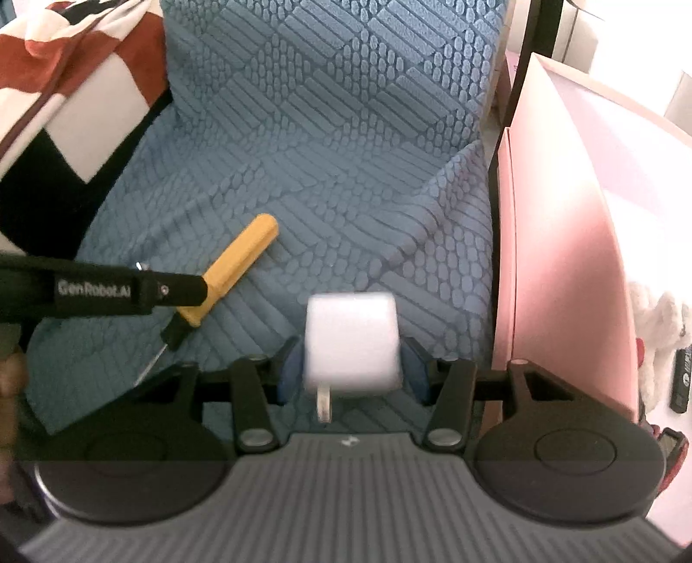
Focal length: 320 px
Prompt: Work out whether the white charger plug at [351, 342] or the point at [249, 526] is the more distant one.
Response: The white charger plug at [351, 342]

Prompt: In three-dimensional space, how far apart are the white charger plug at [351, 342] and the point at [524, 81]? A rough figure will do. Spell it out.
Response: Ten inches

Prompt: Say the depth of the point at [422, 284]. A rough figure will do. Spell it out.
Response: Nine inches

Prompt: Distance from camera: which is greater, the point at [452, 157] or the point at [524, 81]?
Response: The point at [452, 157]

